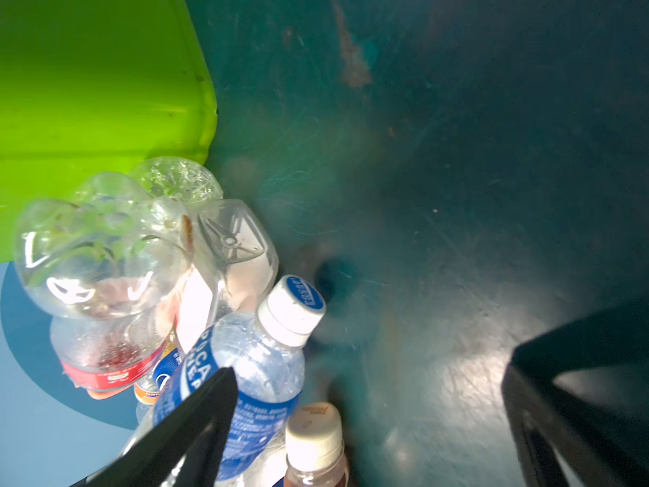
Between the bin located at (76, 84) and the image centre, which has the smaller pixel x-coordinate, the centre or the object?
the object

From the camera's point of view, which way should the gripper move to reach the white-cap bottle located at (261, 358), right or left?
left

